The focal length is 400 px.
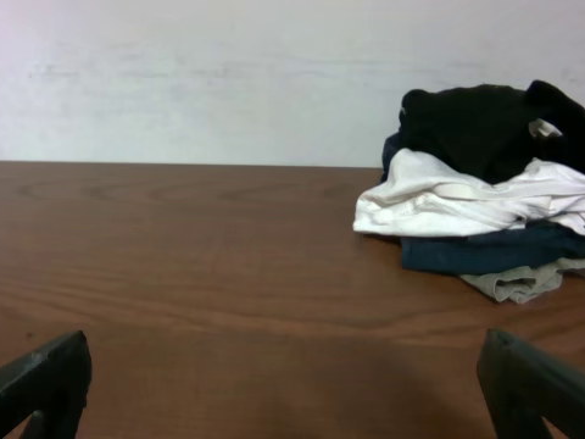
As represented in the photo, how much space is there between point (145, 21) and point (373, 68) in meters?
0.322

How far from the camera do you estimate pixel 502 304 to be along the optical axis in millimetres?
357

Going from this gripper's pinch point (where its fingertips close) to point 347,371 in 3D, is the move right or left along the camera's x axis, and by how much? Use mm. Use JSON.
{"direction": "right", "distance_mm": 44}

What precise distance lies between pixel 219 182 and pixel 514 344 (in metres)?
0.530

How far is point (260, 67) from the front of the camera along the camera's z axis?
0.557 metres

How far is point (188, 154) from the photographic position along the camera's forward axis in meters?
0.634

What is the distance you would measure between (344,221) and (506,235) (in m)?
0.180

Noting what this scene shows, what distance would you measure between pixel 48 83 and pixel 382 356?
61.6cm

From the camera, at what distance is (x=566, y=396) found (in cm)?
6.8

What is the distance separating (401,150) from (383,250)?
110 mm

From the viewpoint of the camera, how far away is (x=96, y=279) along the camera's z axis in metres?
0.389

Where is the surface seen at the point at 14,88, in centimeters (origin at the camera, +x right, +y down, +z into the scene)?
(-43.6, -20.5, 60.1)

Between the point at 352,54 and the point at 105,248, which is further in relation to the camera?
the point at 352,54

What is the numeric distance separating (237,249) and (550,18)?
483mm

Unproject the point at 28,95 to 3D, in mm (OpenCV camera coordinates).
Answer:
(-415, -195, 604)

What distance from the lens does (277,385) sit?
0.285m

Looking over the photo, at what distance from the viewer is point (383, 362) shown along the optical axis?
303 millimetres

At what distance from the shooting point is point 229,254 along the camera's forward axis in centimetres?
42.7

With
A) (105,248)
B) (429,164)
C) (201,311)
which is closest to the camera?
(201,311)

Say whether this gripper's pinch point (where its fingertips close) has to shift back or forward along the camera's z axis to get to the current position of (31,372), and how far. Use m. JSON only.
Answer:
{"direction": "back", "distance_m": 0.022}

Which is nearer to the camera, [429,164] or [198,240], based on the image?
[429,164]

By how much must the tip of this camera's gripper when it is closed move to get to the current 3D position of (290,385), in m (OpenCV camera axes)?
(0.002, 0.086, 0.190)

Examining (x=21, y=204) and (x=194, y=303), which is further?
(x=21, y=204)

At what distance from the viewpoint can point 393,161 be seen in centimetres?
43.5

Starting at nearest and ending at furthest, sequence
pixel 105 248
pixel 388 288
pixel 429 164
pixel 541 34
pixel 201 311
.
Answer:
pixel 201 311 < pixel 388 288 < pixel 429 164 < pixel 105 248 < pixel 541 34

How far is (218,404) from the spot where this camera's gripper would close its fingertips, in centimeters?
20.7

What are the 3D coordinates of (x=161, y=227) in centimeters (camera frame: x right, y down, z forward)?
(-15.9, 1.0, 47.6)
